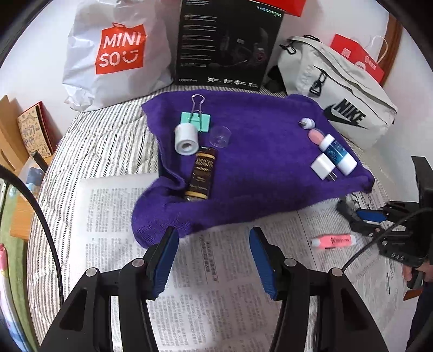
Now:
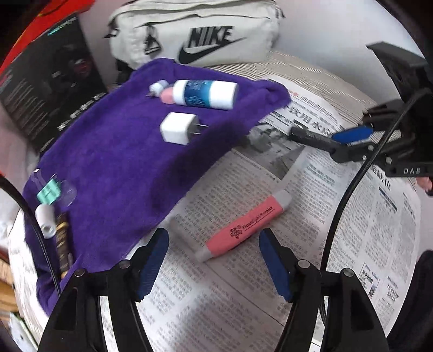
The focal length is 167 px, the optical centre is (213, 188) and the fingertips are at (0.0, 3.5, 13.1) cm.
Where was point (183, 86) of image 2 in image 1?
[331, 141]
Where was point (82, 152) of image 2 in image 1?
[239, 119]
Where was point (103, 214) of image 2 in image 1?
[256, 179]
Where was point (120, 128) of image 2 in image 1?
[276, 130]
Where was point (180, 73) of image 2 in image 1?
[323, 124]
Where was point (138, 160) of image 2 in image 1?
[290, 165]
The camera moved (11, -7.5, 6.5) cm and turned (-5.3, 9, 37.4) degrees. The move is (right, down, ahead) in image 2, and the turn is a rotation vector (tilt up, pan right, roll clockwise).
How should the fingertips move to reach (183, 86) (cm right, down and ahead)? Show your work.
Match in image 1: (331, 141)
Lens distortion: too large to triangulate
Estimated depth: about 17.2 cm
Right of the camera: about -3.7 cm
Down from the camera: about -12.2 cm
From the fingertips = (right, down, depth) - fingertips = (-3.7, -12.2, 17.2) - (0.0, 3.5, 13.1) = (-3.7, -15.7, 4.1) cm
Between the fingers? no
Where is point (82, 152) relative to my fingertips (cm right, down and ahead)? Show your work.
Match in image 1: (239, 119)
Lens distortion: too large to triangulate
Estimated depth: about 18.5 cm
Right of the camera: about -19.4 cm
Down from the camera: about -5.3 cm
From the fingertips = (right, down, depth) - fingertips = (-19.4, -5.3, 18.5) - (0.0, 3.5, 13.1) = (-19.4, -8.8, 5.4) cm
Between the fingers? no
